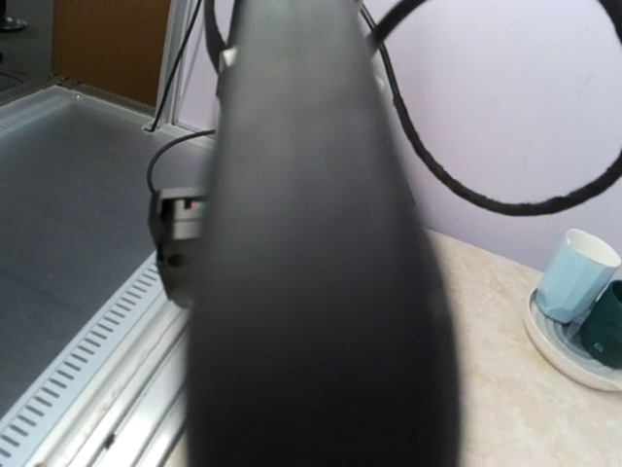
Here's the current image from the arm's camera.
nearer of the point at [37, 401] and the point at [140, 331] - The point at [37, 401]
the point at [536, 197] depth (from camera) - 748 millimetres
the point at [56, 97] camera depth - 820 millimetres
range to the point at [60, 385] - 385 millimetres
